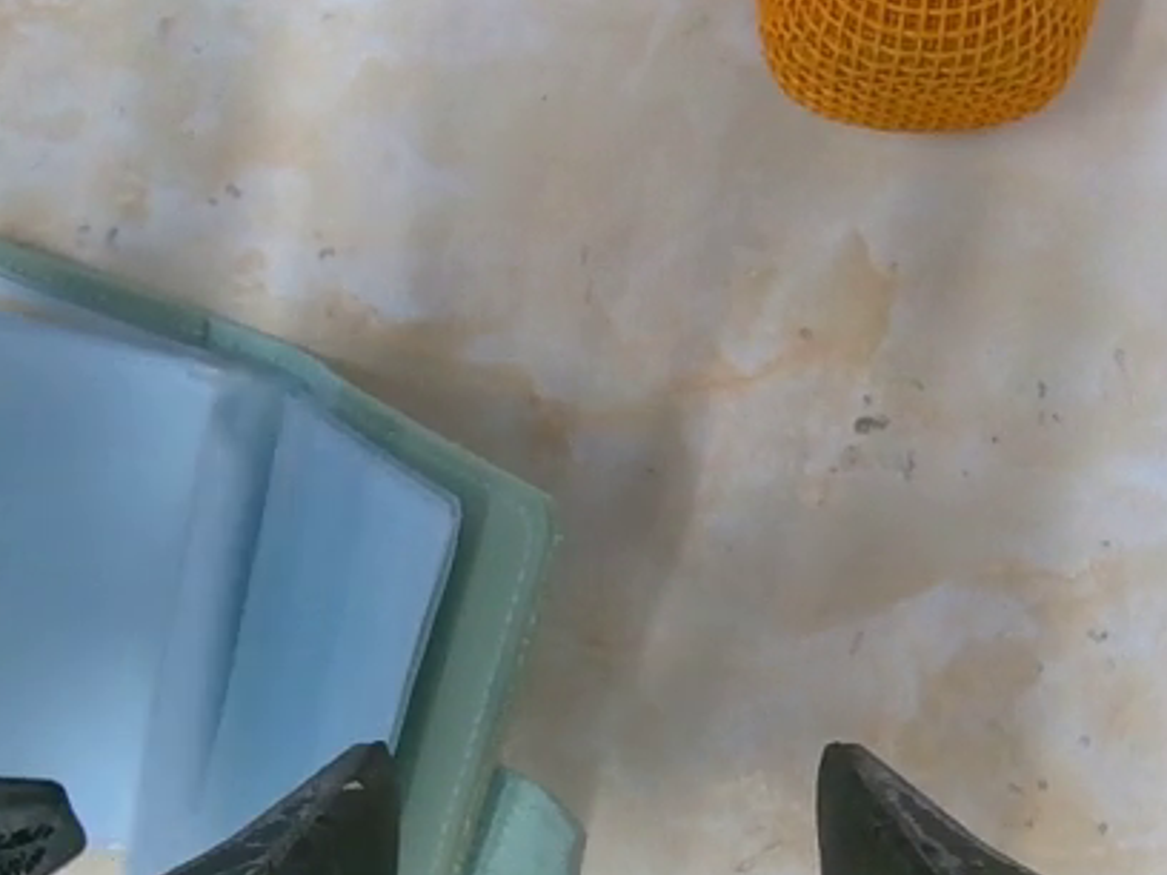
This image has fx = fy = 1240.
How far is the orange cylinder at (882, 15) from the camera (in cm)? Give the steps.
Physical size ≈ 4.0 cm
Opposite edges: (759, 15), (1094, 15)
Size in the image = 1094 − 759 = 335 px
Depth = focal length × physical size ÷ size in the image = 1240 × 4.0 ÷ 335 = 14.8 cm
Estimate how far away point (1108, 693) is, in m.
0.185
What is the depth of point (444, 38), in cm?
20.3
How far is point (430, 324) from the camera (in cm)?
21.2
